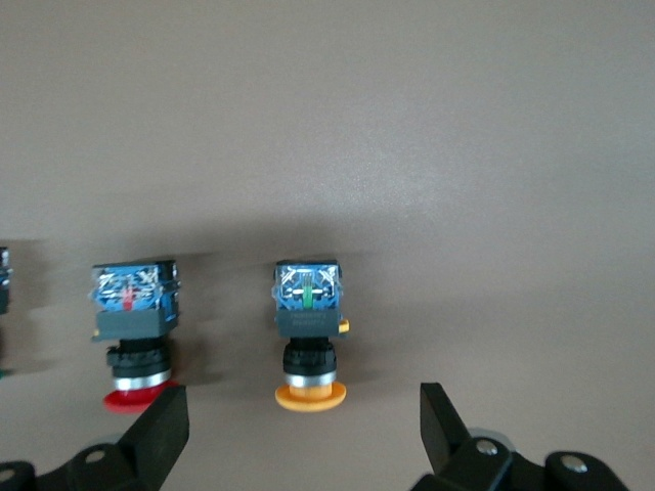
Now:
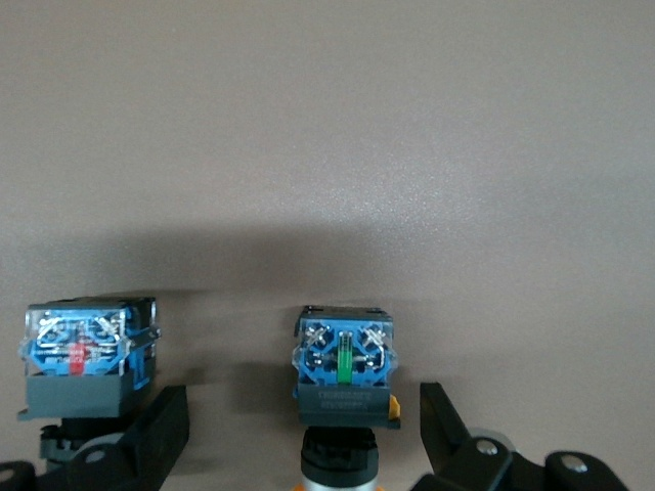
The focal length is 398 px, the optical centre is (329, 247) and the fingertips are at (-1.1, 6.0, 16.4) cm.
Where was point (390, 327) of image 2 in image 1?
[337, 269]
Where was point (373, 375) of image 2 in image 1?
[327, 302]
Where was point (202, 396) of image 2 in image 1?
[213, 327]
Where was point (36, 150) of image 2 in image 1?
[82, 158]
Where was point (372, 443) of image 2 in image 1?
[328, 347]
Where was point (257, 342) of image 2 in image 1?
[249, 287]
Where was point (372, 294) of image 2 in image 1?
[329, 249]
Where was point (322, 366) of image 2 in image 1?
[292, 297]
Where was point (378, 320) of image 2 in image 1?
[329, 264]
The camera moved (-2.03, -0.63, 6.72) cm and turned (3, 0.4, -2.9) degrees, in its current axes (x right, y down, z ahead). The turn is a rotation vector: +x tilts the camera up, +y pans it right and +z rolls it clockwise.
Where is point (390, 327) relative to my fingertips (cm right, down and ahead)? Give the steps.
In image 1: (337, 269)
Lens distortion: small
Without the rotation = (337, 269) rotated by (-3, -0.4, 2.9) degrees = (333, 290)
Parallax in x = 333 - 390 = -57 px
Pixels from centre = 333 - 329 = 4 px
Depth = (focal length · move right - pixels from centre · move ahead) / parallax = (398 · (-2.03) - 4 · 6.72) / (-57) = (-807.94 - 26.88) / (-57) = -834.82 / (-57) = 14.6 cm
Right of the camera = (x - centre x) · depth / focal length = (390 - 329) · 14.6 / 398 = 2.2 cm
Down from the camera = (y - centre y) · depth / focal length = (327 - 247) · 14.6 / 398 = 2.9 cm
From the fingertips = (right, down, depth) - fingertips = (2.2, 2.9, 14.6) - (-1.1, 6.0, 16.4) = (3.3, -3.1, -1.8) cm
Between the fingers? no
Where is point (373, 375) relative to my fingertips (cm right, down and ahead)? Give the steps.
In image 1: (327, 302)
Lens distortion: small
Without the rotation = (327, 302) rotated by (-3, -0.4, 2.9) degrees = (321, 323)
Parallax in x = 321 - 373 = -52 px
Pixels from centre = 321 - 329 = -8 px
Depth = (focal length · move right - pixels from centre · move ahead) / parallax = (398 · (-2.03) - (-8) · 6.72) / (-52) = (-807.94 - (-53.76)) / (-52) = -754.18 / (-52) = 14.5 cm
Right of the camera = (x - centre x) · depth / focal length = (373 - 329) · 14.5 / 398 = 1.6 cm
Down from the camera = (y - centre y) · depth / focal length = (375 - 247) · 14.5 / 398 = 4.7 cm
From the fingertips = (right, down, depth) - fingertips = (1.6, 4.7, 14.5) - (-1.1, 6.0, 16.4) = (2.7, -1.3, -1.9) cm
Between the fingers? maybe
